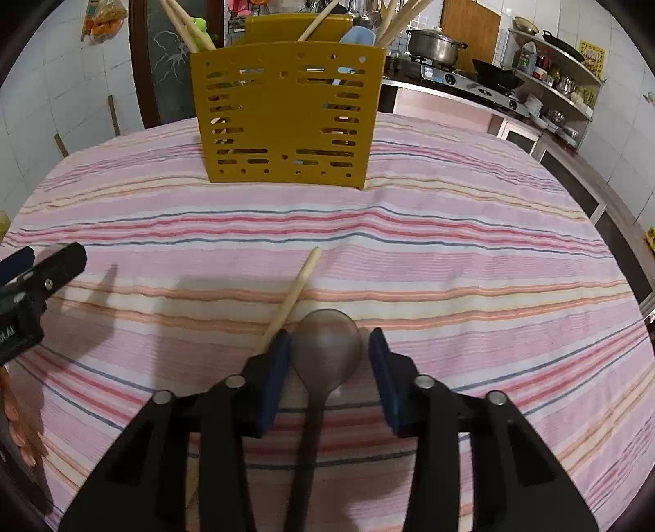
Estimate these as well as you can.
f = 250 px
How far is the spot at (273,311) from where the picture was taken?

Around 137mm

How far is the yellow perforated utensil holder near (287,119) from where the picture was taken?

Around 174mm

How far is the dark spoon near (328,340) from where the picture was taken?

Around 118mm

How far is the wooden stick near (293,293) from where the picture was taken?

Around 145mm

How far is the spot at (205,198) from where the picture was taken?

Around 196mm

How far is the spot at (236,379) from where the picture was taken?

Around 78mm

